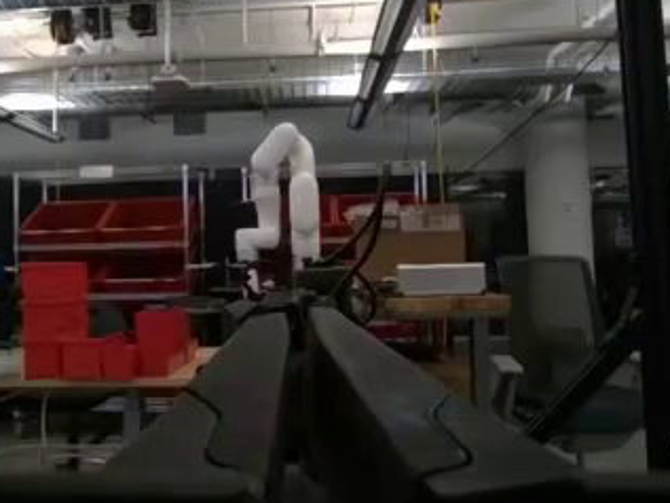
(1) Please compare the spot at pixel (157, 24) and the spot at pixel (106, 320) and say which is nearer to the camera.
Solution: Closer: the spot at pixel (106, 320)
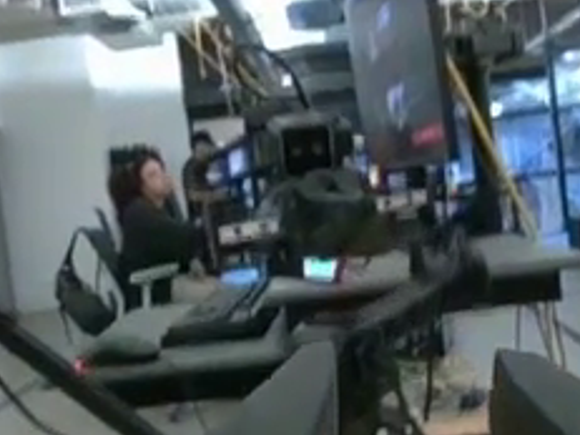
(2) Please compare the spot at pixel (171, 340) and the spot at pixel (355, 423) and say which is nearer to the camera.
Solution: Closer: the spot at pixel (355, 423)
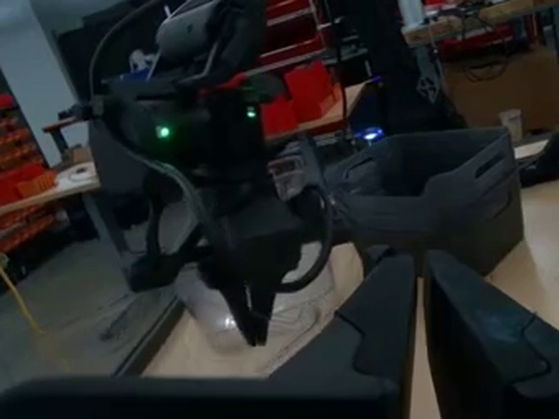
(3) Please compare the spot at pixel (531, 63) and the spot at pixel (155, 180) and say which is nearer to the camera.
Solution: Closer: the spot at pixel (155, 180)
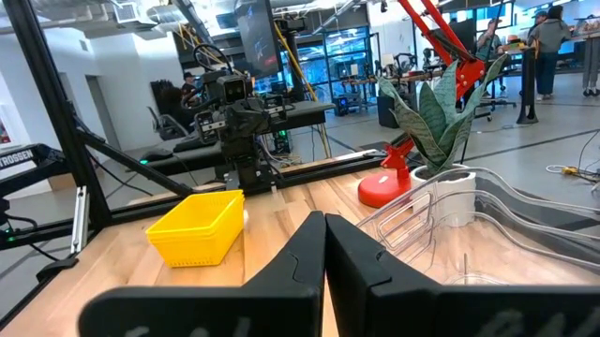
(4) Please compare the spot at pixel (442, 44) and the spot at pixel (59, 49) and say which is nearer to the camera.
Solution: Closer: the spot at pixel (442, 44)
